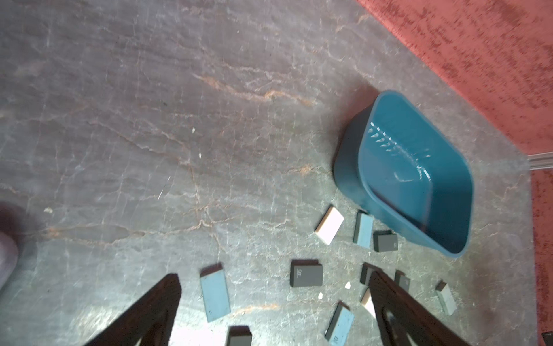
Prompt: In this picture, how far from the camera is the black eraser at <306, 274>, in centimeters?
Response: 25.0 cm

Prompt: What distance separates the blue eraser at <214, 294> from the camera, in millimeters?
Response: 207 mm

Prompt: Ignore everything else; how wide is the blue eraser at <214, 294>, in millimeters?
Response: 26 mm

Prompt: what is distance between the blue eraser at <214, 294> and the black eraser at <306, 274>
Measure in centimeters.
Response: 11.4 cm

